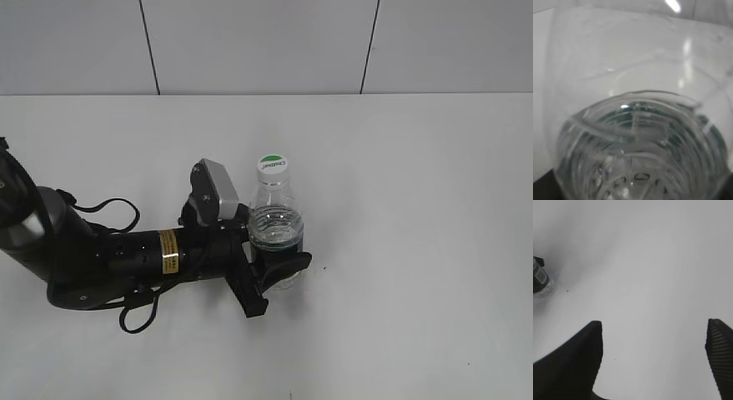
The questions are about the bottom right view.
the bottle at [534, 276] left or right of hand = left
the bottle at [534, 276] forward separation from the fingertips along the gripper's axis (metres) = 0.265
